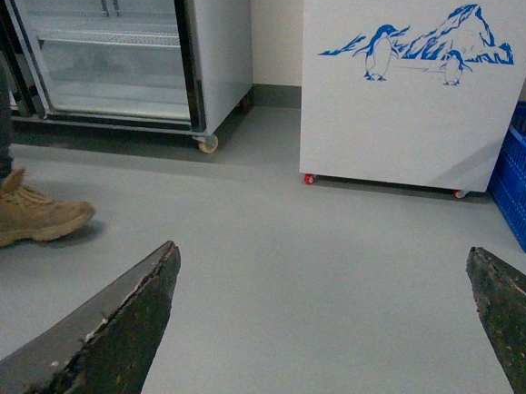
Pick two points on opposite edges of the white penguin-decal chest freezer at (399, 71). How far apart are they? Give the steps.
Physical size ≈ 48.4 cm
Opposite edges: (303, 68), (525, 75)
Size in the image = sqrt((525 - 303)^2 + (75 - 68)^2) = 222 px
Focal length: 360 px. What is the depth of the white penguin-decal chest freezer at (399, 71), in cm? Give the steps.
Distance = focal length * physical size / size in the image = 360 * 48.4 / 222 = 78.5 cm
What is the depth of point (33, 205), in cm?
81.2
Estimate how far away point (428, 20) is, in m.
0.756
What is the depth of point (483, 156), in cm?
89.3
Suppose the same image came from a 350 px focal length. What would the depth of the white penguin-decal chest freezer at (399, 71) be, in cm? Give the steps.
Distance = focal length * physical size / size in the image = 350 * 48.4 / 222 = 76.3 cm
